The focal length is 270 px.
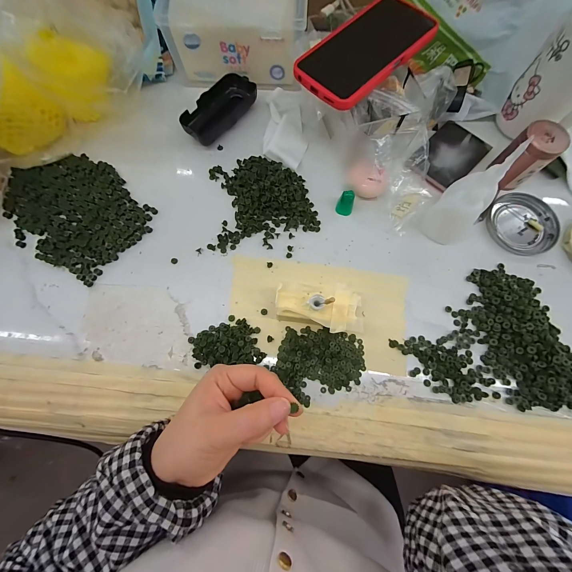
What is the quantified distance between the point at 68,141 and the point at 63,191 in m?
0.07

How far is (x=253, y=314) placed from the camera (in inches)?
11.85

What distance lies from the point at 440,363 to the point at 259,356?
191 millimetres

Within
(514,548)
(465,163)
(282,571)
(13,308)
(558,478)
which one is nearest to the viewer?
(514,548)

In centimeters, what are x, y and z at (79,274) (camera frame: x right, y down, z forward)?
(-23.9, -1.4, 31.3)

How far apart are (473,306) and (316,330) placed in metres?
0.18

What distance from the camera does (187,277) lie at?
0.32 metres

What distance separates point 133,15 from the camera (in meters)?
0.33

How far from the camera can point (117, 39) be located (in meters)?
0.31

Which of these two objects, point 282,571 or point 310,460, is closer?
point 282,571

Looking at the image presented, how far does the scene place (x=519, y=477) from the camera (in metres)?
0.26

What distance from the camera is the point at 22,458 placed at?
0.97 m

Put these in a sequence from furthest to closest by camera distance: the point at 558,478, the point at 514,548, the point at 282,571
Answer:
the point at 558,478 → the point at 282,571 → the point at 514,548

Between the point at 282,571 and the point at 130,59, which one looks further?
the point at 130,59

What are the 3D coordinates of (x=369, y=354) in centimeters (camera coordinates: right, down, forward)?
(9.0, 7.3, 29.0)

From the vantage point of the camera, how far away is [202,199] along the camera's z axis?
341mm

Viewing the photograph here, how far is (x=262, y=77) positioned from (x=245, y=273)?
28.1 centimetres

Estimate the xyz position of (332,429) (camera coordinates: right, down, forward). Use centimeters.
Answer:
(4.6, 14.3, 27.0)

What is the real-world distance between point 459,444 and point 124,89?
526 millimetres

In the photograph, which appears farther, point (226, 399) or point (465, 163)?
point (465, 163)

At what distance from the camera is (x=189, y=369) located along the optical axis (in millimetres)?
287

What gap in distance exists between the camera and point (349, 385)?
281 millimetres

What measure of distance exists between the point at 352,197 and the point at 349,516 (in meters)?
0.37
